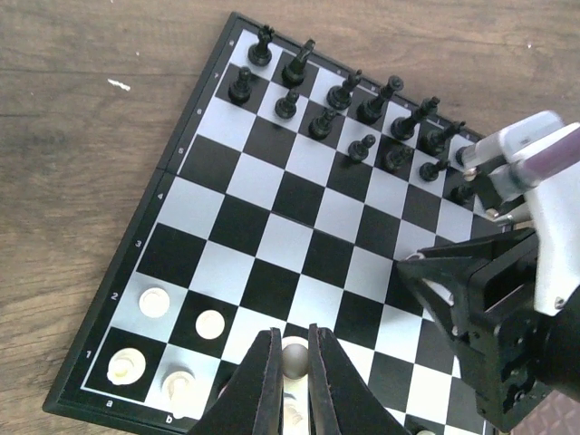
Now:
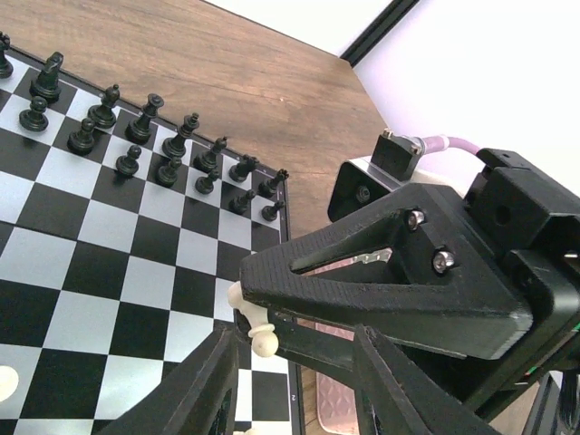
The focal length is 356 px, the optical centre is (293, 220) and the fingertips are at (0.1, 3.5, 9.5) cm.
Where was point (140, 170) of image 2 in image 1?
[369, 156]
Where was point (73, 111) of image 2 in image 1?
[315, 94]
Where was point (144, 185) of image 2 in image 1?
[371, 171]
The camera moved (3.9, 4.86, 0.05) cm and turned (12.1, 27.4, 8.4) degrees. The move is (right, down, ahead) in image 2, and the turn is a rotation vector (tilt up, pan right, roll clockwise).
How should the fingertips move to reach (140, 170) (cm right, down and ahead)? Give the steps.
In image 1: (369, 156)
Lens distortion: small
With the camera's turn undone = (369, 156) rotated by (-12.1, -27.4, -8.4) degrees = (191, 235)
Parallax in y = 235 − 170 = 65 px
Pixels from centre = 235 − 220 = 15 px
Depth = (focal length × move down − pixels from centre × move ahead) ÷ parallax = (356 × 4.86 − 15 × 0.05) ÷ 65 = (1730.16 − 0.75) ÷ 65 = 1729.41 ÷ 65 = 26.6 cm
Right of the camera = (x − centre x) × depth ÷ focal length = (140 − 293) × 26.6 ÷ 356 = -11.4 cm
Down from the camera = (y − centre y) × depth ÷ focal length = (170 − 220) × 26.6 ÷ 356 = -3.7 cm
Offset = (right, down, depth) − fingertips = (-11.4, -3.7, 26.6) − (0.1, 3.5, 9.5) = (-11.5, -7.2, 17.1) cm
Between the fingers? no
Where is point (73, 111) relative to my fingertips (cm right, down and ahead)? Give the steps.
In image 1: (315, 94)
Lens distortion: small
With the camera's turn undone = (315, 94) rotated by (-12.1, -27.4, -8.4) degrees = (124, 178)
Parallax in y = 178 − 111 = 67 px
Pixels from centre = 178 − 220 = -42 px
Depth = (focal length × move down − pixels from centre × move ahead) ÷ parallax = (356 × 4.86 − (-42) × 0.05) ÷ 67 = (1730.16 − (-2.1)) ÷ 67 = 1732.26 ÷ 67 = 25.9 cm
Right of the camera ≈ -16.3 cm
Down from the camera ≈ -8.0 cm
Offset = (right, down, depth) − fingertips = (-16.3, -8.0, 25.9) − (0.1, 3.5, 9.5) = (-16.4, -11.5, 16.4) cm
Between the fingers? no
